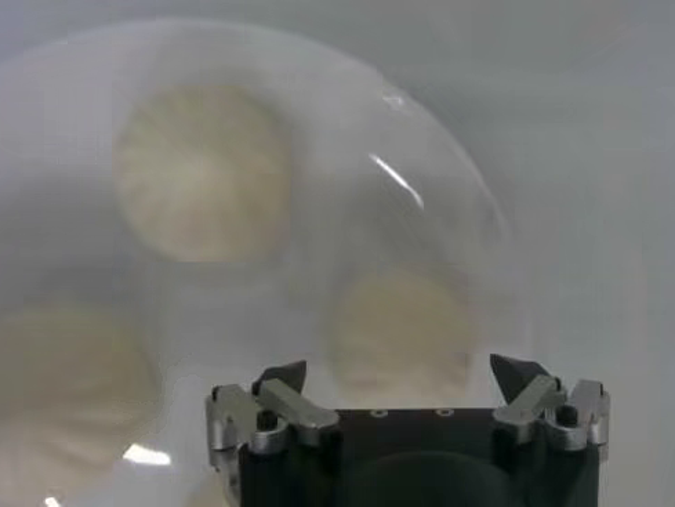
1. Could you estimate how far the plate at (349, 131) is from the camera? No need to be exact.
~24 cm.
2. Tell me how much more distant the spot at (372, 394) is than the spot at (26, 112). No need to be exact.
~4 cm.
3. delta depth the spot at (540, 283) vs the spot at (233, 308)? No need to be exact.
~4 cm.
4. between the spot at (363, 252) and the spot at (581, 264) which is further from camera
The spot at (581, 264).
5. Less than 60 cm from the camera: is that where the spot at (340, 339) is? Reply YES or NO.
YES.
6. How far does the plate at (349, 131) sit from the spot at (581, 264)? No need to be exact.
~18 cm.
